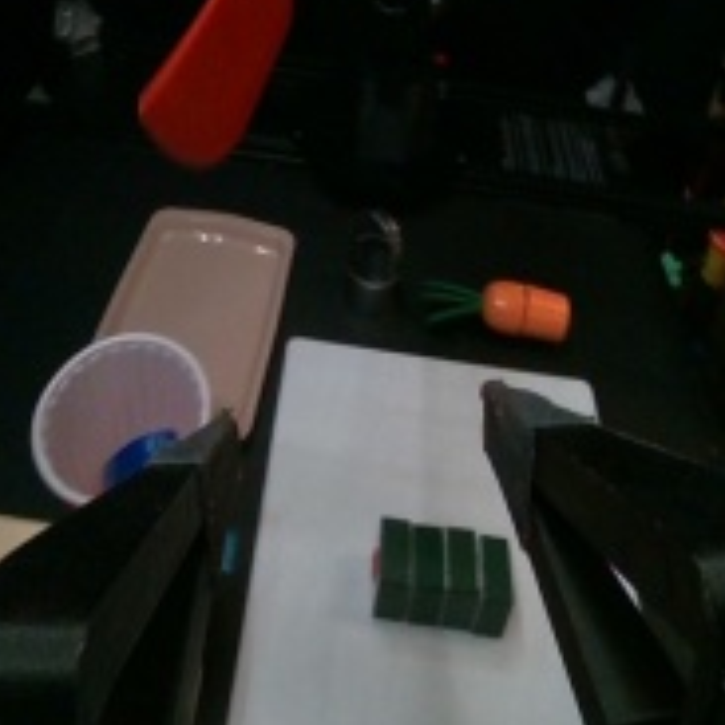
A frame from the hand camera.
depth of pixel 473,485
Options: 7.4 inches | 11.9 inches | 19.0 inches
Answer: 19.0 inches
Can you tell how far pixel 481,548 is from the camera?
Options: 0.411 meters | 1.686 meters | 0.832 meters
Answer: 0.411 meters
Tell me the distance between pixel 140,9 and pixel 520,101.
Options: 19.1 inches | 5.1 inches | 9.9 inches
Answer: 19.1 inches
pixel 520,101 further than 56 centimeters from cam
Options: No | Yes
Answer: Yes
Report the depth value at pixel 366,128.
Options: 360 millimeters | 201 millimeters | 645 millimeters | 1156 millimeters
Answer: 645 millimeters
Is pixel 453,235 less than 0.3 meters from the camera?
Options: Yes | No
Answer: No
